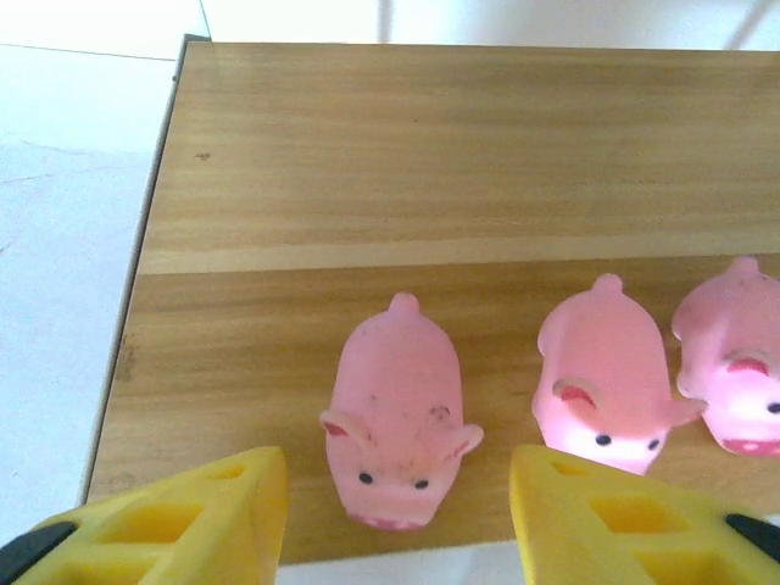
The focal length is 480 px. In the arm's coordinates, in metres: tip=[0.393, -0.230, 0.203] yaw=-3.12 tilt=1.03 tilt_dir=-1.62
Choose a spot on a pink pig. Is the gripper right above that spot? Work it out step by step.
Pink pig: pixel (399, 438)
Where the gripper would land: (398, 471)
Gap right in the picture ≈ 0.000 m
Gap up in the picture ≈ 0.006 m
Picture right, in the arm's axes = (cos(yaw), sin(yaw)) = (cos(-3.12), sin(-3.12)) = (-1.000, -0.022)
Picture up, in the arm's axes = (-sin(yaw), cos(yaw)) = (0.022, -1.000)
Move = gap right · picture right + gap up · picture up = 0.000 · (-1.000, -0.022) + 0.006 · (0.022, -1.000) = (0.000, -0.006) m
Target = tip + move = (0.393, -0.230) + (0.000, -0.006) = (0.393, -0.236) m
Distance to move = √(0.000² + (-0.006)²) = 0.006 m
Lined up (within 0.02 m)? 0.006 < 0.02, so yes
